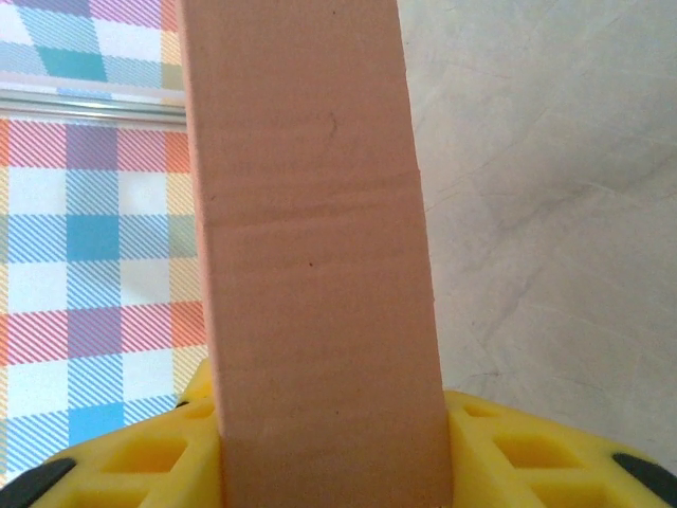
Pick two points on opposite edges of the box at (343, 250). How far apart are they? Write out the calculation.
Real size ≈ 4.1 cm
Edges: (200, 263), (427, 243)
Size in the image = sqrt((427 - 200)^2 + (263 - 243)^2) = 228 px
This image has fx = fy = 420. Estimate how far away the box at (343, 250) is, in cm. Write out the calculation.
Depth = focal length * real size / size in the image = 420 * 4.1 / 228 = 7.6 cm
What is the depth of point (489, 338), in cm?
23.9
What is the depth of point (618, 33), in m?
0.166
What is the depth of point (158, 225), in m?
0.818
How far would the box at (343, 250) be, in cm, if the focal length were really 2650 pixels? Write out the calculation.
Depth = focal length * real size / size in the image = 2650 * 4.1 / 228 = 47.7 cm
